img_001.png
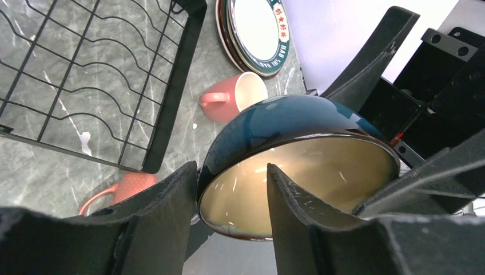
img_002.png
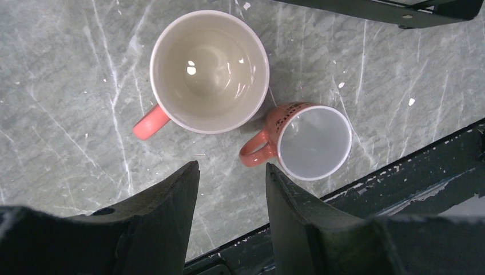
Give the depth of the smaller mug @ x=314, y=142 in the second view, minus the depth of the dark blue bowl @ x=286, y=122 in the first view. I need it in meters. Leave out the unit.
0.148
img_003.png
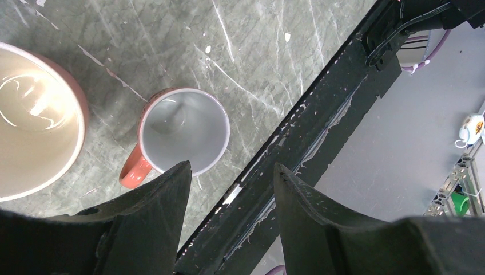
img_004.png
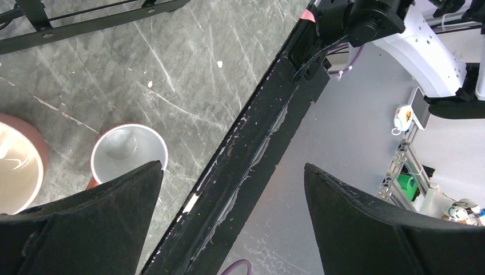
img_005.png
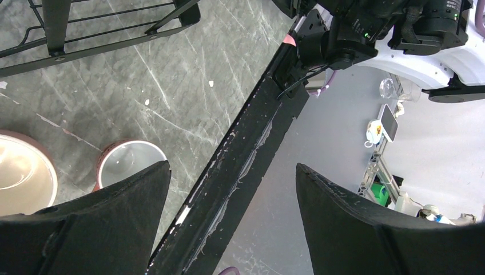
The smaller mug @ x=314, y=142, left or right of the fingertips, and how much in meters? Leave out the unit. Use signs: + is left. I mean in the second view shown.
-0.083
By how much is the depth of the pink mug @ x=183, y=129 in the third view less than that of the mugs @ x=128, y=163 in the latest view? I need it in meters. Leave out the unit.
0.063
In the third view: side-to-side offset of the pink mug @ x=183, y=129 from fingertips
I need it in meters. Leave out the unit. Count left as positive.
0.057
